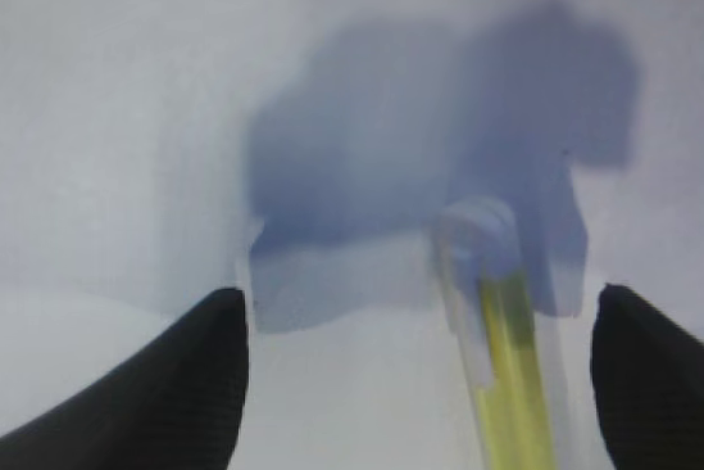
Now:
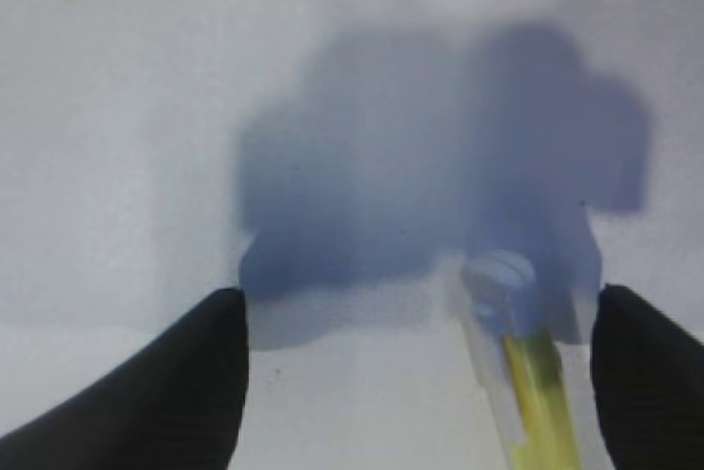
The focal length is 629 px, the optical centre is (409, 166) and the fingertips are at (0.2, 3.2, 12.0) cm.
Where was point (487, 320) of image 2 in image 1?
[463, 263]
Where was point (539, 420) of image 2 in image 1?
[510, 375]
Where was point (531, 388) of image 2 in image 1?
[503, 337]
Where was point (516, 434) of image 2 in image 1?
[484, 378]
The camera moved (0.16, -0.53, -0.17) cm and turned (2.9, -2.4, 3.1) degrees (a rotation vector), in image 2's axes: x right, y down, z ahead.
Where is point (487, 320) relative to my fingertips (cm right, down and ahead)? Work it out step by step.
Match in image 1: (463, 263)
Lens distortion: small
Without the rotation = (463, 263) rotated by (-2.9, 2.4, -3.1) degrees = (496, 293)
Disparity in y = 293 - 320 = -27 px
Pixels from centre = 293 - 166 = 127 px
Depth = (focal length · move down - pixels from centre · move ahead) / disparity = (629 · (-0.53) - 127 · (-0.17)) / (-27) = (-333.37 - (-21.59)) / (-27) = -311.78 / (-27) = 11.5 cm
Right of the camera = (x - centre x) · depth / focal length = (487 - 409) · 11.5 / 629 = 1.4 cm
Down from the camera = (y - centre y) · depth / focal length = (320 - 166) · 11.5 / 629 = 2.8 cm
Offset = (right, down, depth) - fingertips = (1.4, 2.8, 11.5) - (0.2, 3.2, 12.0) = (1.2, -0.4, -0.5) cm
Between the fingers? yes
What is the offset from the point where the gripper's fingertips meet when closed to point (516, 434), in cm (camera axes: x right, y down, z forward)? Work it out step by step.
Match in image 1: (484, 378)
Lens distortion: small
Without the rotation = (484, 378) rotated by (-2.9, 2.4, -3.1) degrees = (525, 410)
Disparity in y = 410 - 434 = -24 px
Pixels from centre = 410 - 166 = 244 px
Depth = (focal length · move down - pixels from centre · move ahead) / disparity = (629 · (-0.53) - 244 · (-0.17)) / (-24) = (-333.37 - (-41.48)) / (-24) = -291.89 / (-24) = 12.2 cm
Right of the camera = (x - centre x) · depth / focal length = (516 - 409) · 12.2 / 629 = 2.1 cm
Down from the camera = (y - centre y) · depth / focal length = (434 - 166) · 12.2 / 629 = 5.2 cm
Offset = (right, down, depth) - fingertips = (2.1, 5.2, 12.2) - (0.2, 3.2, 12.0) = (1.9, 2.0, 0.2) cm
Between the fingers? no
